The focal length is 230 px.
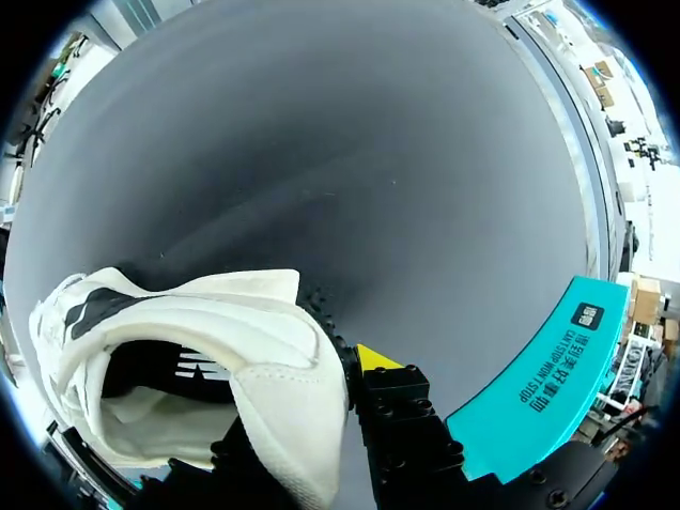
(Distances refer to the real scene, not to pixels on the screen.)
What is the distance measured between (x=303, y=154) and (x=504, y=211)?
0.21 meters

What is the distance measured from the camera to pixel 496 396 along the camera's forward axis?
0.19 meters

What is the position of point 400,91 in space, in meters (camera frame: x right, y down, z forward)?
(0.056, -0.152, 0.164)

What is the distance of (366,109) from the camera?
160 millimetres

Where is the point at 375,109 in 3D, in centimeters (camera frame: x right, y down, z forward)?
(3.0, -12.3, 16.1)

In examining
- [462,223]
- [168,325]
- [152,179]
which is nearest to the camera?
[168,325]

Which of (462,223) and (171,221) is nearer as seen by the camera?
(171,221)

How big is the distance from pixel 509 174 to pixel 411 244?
164mm

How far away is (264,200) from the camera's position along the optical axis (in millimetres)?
150

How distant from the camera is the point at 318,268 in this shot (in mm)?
161

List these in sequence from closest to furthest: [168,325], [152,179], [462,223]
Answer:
1. [168,325]
2. [152,179]
3. [462,223]

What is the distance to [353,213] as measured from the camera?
0.534 feet

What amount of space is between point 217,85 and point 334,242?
17.6cm

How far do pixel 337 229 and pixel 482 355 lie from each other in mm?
215

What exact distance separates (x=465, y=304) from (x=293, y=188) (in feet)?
0.60

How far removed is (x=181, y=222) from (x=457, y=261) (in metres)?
0.23

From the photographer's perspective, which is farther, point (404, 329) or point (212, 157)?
point (404, 329)

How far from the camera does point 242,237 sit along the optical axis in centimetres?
14.9

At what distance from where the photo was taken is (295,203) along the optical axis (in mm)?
155

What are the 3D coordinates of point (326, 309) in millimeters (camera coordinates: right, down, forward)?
(-10, 40, 164)

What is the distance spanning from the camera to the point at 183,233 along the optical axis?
140mm

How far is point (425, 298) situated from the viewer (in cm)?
17.9

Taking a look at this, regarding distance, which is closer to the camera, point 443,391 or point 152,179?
point 152,179
